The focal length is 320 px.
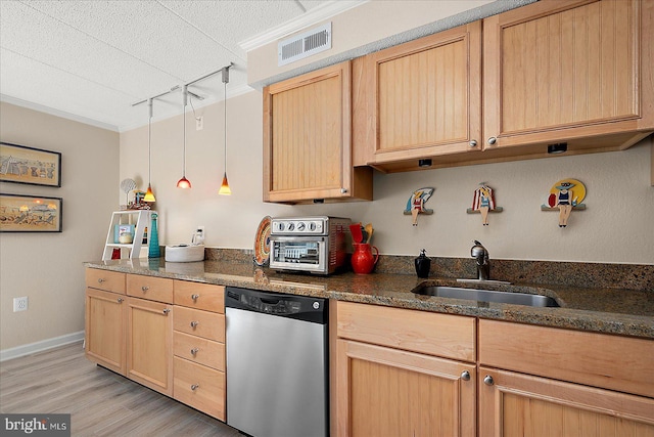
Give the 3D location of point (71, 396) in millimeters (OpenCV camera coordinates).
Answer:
(-1761, 1223, 2184)

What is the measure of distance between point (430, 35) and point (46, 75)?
9.16 ft

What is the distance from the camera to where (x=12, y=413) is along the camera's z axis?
1.98 metres

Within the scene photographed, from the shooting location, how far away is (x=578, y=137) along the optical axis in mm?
1253

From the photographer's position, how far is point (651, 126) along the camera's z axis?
1143 millimetres

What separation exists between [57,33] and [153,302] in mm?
1721

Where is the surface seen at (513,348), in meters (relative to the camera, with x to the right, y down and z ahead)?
(0.62, 0.43, 1.06)

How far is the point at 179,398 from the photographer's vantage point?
6.31ft

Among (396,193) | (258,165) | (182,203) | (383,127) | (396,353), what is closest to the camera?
(396,353)

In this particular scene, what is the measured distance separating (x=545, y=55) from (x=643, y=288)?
3.57 feet

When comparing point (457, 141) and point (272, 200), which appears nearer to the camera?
point (457, 141)

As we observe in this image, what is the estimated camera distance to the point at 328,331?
1426mm

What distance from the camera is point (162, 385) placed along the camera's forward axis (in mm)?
2006

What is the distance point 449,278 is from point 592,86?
1.05m

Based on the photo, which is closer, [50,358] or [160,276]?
[160,276]

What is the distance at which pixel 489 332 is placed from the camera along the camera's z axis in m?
1.10

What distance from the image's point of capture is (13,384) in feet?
7.74

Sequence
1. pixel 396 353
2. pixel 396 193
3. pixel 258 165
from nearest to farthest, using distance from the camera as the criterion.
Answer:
pixel 396 353, pixel 396 193, pixel 258 165

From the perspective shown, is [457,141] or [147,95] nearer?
[457,141]

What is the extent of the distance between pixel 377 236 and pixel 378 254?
0.11 metres

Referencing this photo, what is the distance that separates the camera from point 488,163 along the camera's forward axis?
171 cm

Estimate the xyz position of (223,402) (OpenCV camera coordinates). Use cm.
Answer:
(-57, 100, 173)

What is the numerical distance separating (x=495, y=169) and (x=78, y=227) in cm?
385
